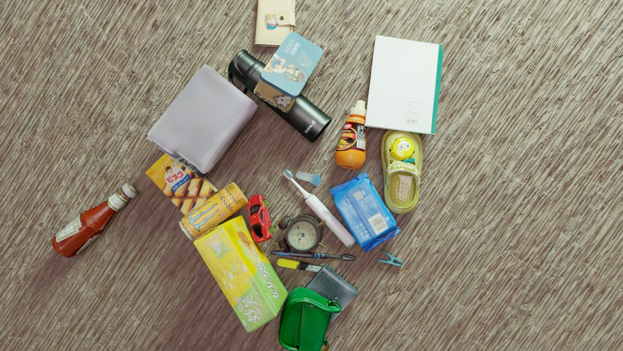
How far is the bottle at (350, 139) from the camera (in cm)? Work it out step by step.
Edges: (357, 100), (356, 169)
Real size ≈ 15.0 cm
Size in pixels = √((357 - 356)² + (169 - 100)²) = 69 px
Focal length ≈ 450 px
Depth = focal length × real size / size in pixels = 450 × 15.0 / 69 = 97.8 cm
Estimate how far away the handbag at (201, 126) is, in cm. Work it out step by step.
Edges: (232, 84), (175, 158)
Real size ≈ 19.8 cm
Size in pixels = √((232 - 175)² + (158 - 84)²) = 93 px
Depth = focal length × real size / size in pixels = 450 × 19.8 / 93 = 95.8 cm
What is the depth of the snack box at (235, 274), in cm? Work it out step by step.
Edges: (216, 226), (272, 319)
Real size ≈ 22.4 cm
Size in pixels = √((272 - 216)² + (319 - 226)²) = 109 px
Depth = focal length × real size / size in pixels = 450 × 22.4 / 109 = 92.5 cm
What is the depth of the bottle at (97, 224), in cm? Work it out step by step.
Edges: (56, 252), (133, 187)
Real size ≈ 22.2 cm
Size in pixels = √((133 - 56)² + (252 - 187)²) = 101 px
Depth = focal length × real size / size in pixels = 450 × 22.2 / 101 = 98.9 cm
